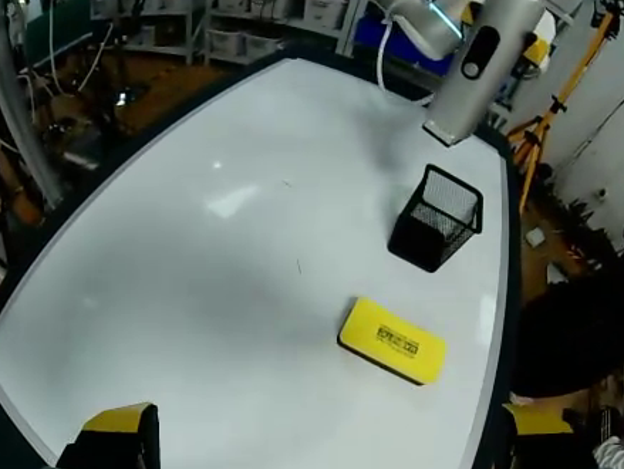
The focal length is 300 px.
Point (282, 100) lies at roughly 21.2 in from the camera.
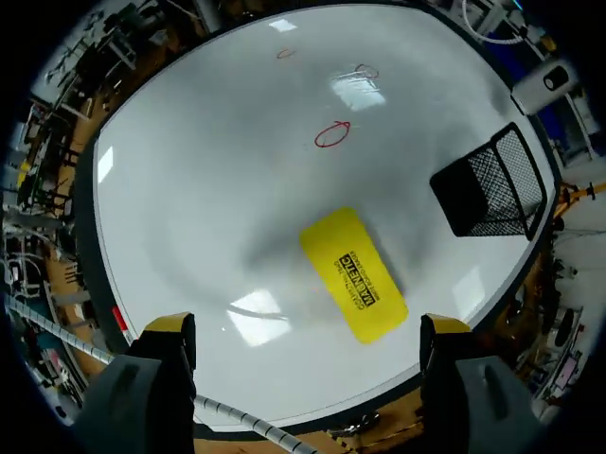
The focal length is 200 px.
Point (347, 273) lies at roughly 5.8 in from the camera.
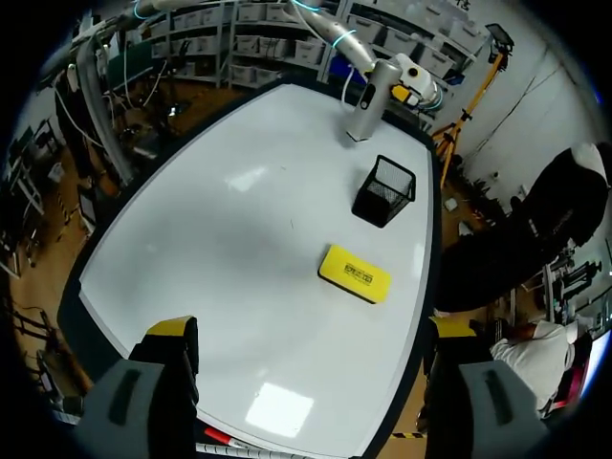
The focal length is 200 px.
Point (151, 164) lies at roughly 12.8 in from the camera.
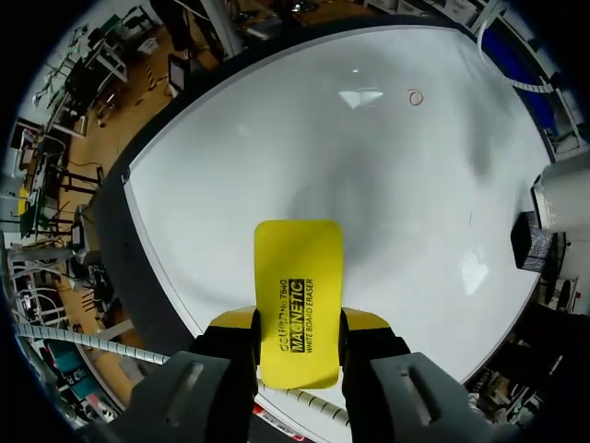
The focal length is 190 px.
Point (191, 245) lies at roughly 7.1 in from the camera.
